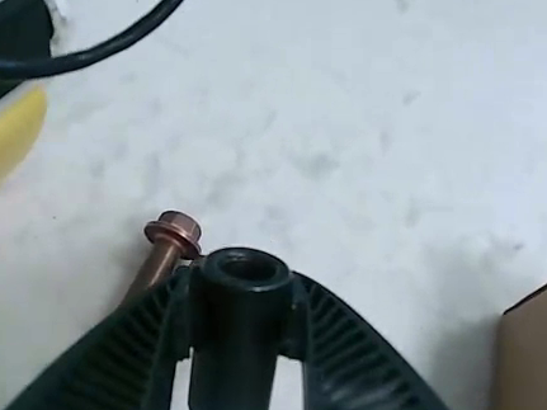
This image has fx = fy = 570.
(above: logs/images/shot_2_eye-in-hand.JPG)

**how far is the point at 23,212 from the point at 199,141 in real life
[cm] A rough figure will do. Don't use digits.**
Seven centimetres.

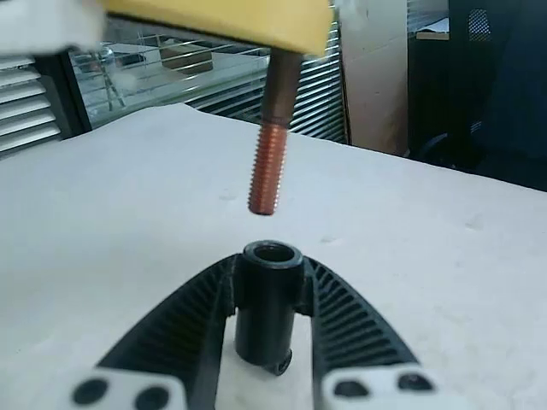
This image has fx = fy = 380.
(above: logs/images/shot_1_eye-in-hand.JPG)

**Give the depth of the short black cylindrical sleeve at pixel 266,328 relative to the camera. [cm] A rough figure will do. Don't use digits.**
Thirteen centimetres.

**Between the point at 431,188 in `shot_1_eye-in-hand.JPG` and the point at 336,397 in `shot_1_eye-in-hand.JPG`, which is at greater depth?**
The point at 431,188 in `shot_1_eye-in-hand.JPG`.

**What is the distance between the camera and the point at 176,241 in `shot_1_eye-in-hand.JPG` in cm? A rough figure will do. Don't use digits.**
Thirty-six centimetres.

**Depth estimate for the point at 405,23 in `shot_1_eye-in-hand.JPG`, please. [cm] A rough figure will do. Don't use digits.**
One hundred fifty-five centimetres.

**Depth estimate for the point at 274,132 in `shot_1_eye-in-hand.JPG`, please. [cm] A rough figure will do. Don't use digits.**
Twelve centimetres.

